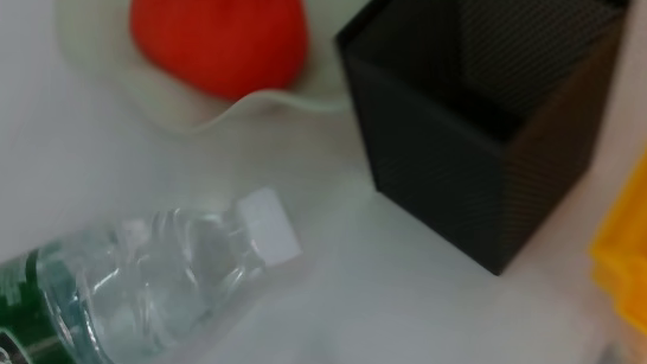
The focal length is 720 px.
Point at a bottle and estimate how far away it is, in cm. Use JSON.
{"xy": [74, 312], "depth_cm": 27.6}
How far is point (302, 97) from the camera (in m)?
0.373
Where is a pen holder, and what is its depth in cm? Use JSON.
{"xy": [479, 59], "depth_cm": 32.3}
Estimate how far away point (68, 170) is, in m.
0.375
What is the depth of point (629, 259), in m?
0.243
